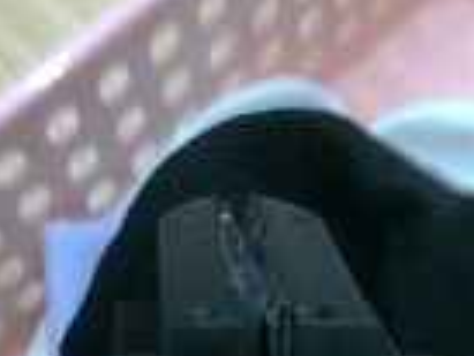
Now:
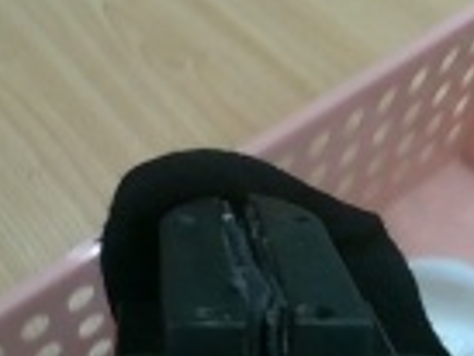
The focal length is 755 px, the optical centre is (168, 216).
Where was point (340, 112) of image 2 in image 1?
out of view
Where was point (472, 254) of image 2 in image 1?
out of view
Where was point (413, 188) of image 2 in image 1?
[403, 21]
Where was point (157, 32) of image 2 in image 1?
out of view
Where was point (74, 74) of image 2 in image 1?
out of view
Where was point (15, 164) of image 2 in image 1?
out of view
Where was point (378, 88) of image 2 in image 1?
out of view
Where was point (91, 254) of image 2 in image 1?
out of view
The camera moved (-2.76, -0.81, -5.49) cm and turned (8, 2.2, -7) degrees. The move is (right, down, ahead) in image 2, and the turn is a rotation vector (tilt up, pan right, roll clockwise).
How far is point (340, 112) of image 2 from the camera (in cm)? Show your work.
Same point in image 1: out of view, so can't triangulate
Depth: about 23.5 cm
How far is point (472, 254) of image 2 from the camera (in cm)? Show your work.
Same point in image 1: out of view, so can't triangulate
Depth: about 28.7 cm
